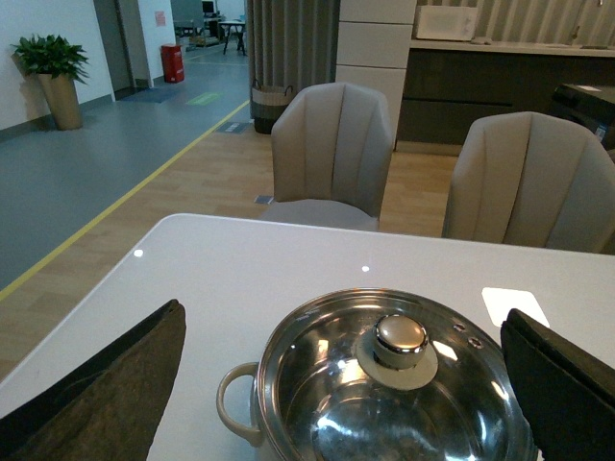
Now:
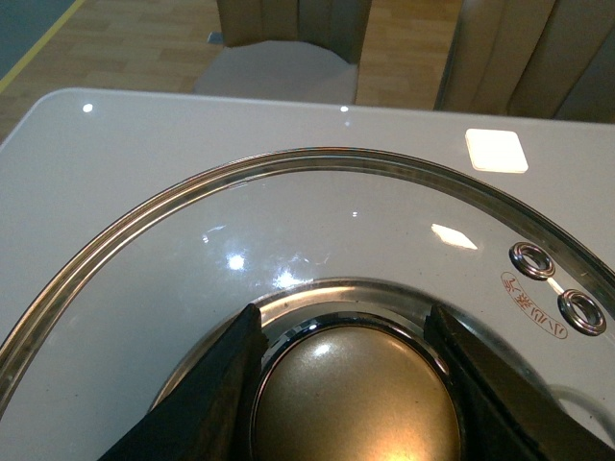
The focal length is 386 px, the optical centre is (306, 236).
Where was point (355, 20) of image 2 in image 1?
[376, 186]
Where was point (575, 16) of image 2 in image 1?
[536, 187]
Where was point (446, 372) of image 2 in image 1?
on the gripper
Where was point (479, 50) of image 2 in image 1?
[469, 206]
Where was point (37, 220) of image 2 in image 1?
[161, 286]
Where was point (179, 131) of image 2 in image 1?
[255, 241]
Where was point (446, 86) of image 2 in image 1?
[447, 231]
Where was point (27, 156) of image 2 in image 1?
[154, 249]
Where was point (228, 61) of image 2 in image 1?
[277, 211]
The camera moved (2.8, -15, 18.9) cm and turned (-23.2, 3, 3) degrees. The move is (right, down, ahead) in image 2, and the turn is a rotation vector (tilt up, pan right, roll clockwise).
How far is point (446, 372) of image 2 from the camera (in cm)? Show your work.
Same point in image 1: it moves with the camera, so can't triangulate
Estimated depth ~ 8.4 cm
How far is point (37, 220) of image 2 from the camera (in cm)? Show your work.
Same point in image 1: (161, 286)
Lens distortion: small
Without the rotation = (161, 286) rotated by (23.2, -3, -3) degrees = (132, 135)
Disparity in x = 132 - 37 = 95 px
Pixels from centre = 132 - 306 = -174 px
Depth = (focal length * move right - pixels from centre * move ahead) / disparity = (386 * 2.8 - (-174) * 18.9) / 95 = (1080.8 - (-3288.6)) / 95 = 4369.4 / 95 = 46.0 cm
